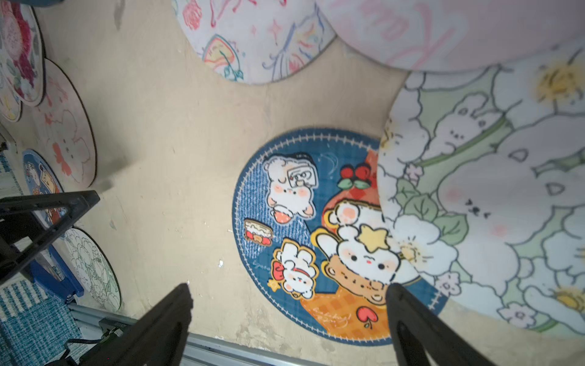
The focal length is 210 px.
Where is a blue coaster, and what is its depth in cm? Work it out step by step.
Pixel: (320, 261)
Edge pixels: (282, 135), (372, 345)
Apparent span = √((372 − 282)² + (345 − 135)²) = 228 px
Physical span ≈ 18.2 cm
Distance = focal length × physical span ÷ apparent span = 210 × 18.2 ÷ 228 = 16.8 cm
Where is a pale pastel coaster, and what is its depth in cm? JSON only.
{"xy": [59, 116], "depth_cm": 31.2}
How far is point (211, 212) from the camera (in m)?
0.222
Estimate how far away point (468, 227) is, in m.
0.125
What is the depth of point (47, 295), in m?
0.561
